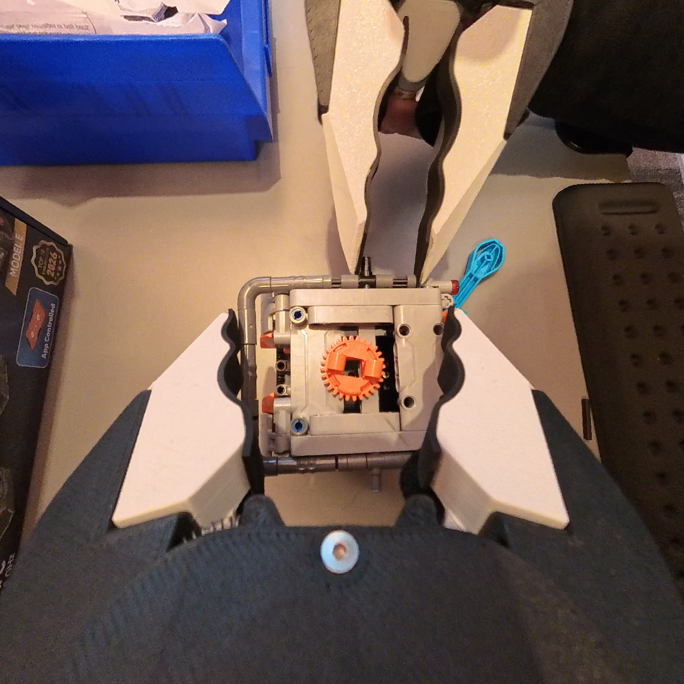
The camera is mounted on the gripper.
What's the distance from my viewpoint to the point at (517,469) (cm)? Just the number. 6.6
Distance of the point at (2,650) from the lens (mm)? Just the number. 43
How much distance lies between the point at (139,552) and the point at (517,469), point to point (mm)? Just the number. 74
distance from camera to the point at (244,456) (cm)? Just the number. 6.9
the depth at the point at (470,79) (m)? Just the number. 0.115
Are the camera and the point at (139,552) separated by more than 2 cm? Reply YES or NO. YES
